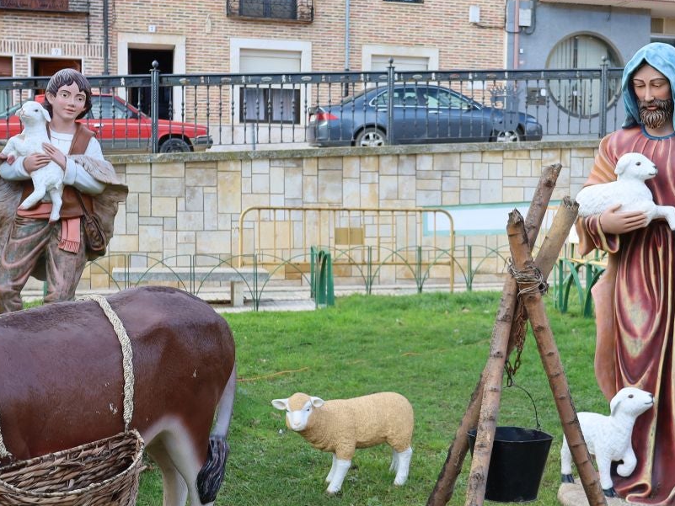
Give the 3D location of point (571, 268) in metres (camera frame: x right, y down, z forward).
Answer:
(2.81, 0.19, 12.68)

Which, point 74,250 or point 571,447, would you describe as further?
point 74,250

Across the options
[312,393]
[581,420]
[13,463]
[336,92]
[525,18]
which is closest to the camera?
[13,463]

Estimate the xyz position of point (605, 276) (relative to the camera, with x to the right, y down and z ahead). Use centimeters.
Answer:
(147, 13, 579)

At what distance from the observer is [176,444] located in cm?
421

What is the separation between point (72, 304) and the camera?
4.05 meters

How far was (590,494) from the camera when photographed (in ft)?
14.5

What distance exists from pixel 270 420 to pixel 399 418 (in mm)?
1834

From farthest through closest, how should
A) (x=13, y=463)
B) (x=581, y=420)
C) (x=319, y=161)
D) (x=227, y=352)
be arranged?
1. (x=319, y=161)
2. (x=581, y=420)
3. (x=227, y=352)
4. (x=13, y=463)

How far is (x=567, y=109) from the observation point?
19.2 metres

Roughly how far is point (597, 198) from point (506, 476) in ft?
5.45

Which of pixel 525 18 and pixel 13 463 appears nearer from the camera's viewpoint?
pixel 13 463

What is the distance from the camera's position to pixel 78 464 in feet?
11.8

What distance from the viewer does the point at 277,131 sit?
68.2 feet

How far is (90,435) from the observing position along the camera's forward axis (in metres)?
3.72

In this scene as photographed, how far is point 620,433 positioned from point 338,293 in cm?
967

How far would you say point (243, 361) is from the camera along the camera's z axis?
32.6 ft

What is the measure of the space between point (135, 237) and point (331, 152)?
128 inches

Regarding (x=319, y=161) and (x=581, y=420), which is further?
(x=319, y=161)

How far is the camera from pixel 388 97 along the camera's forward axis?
17.6m

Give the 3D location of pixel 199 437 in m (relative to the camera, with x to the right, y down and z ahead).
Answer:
(-0.54, 0.73, 4.29)

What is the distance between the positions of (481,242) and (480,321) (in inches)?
208

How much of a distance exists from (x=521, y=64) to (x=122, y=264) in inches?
495
